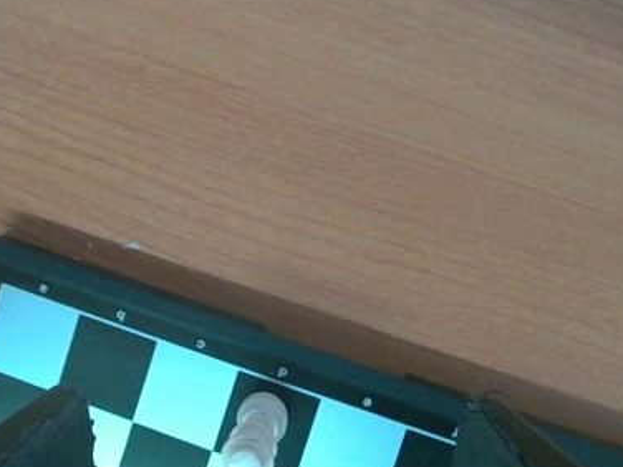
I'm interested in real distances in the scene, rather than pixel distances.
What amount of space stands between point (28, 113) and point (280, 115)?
4.03 inches

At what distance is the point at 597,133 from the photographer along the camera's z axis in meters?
0.244

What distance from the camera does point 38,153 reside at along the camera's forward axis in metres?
0.254

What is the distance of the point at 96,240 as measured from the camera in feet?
0.834

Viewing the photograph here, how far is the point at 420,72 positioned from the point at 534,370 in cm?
12.0

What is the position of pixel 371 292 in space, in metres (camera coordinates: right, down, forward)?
(0.023, 0.022, 0.250)

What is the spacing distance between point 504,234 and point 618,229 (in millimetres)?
41

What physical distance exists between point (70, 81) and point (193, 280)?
0.094 m

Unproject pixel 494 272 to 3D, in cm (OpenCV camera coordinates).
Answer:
(6.8, 1.4, 24.8)

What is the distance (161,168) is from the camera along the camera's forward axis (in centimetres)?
25.2

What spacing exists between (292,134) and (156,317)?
0.086m

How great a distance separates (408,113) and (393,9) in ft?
0.133

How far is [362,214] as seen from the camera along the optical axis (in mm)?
249

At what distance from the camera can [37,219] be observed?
0.837ft

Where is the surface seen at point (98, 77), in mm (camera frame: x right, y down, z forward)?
(-85, -63, 252)

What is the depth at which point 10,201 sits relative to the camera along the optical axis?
255mm

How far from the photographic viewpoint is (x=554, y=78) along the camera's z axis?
0.244 m

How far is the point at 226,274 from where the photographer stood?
0.829 ft
